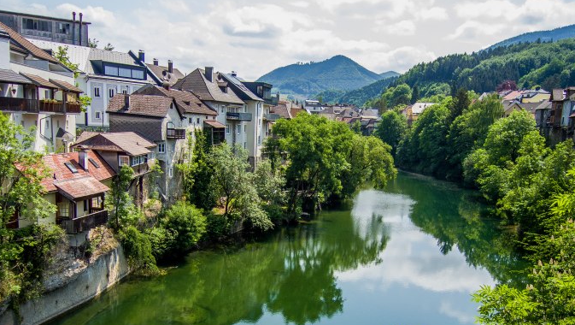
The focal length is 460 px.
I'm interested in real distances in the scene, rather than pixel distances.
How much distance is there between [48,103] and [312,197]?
2508 cm

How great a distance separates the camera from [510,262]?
32.0m

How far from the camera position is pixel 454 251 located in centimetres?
3611

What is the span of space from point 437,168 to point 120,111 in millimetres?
57296

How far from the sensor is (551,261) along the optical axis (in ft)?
51.7

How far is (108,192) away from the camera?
25976 millimetres

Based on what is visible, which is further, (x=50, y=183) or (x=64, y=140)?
(x=64, y=140)

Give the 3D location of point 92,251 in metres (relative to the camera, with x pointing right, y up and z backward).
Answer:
(-9.81, -4.50, -23.41)

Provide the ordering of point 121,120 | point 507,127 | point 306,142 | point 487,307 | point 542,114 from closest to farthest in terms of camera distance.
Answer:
point 487,307 → point 121,120 → point 306,142 → point 507,127 → point 542,114

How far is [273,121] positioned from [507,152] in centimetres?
2599

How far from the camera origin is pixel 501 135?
160 ft

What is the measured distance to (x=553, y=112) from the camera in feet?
178

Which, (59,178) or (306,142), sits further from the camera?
(306,142)

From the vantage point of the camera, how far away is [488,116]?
63555mm

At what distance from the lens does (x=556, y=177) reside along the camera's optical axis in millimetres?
31185

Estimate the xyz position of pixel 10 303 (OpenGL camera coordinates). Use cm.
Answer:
(-1122, -570, -1890)

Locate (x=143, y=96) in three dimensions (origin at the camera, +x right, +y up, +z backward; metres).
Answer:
(-10.39, 4.79, -33.74)

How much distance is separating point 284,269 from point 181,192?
9805mm

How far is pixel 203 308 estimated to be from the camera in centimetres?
2475

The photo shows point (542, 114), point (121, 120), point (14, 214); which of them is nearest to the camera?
point (14, 214)

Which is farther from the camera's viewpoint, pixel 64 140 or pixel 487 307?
pixel 64 140

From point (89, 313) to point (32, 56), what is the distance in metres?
18.7

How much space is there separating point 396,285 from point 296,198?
1572cm
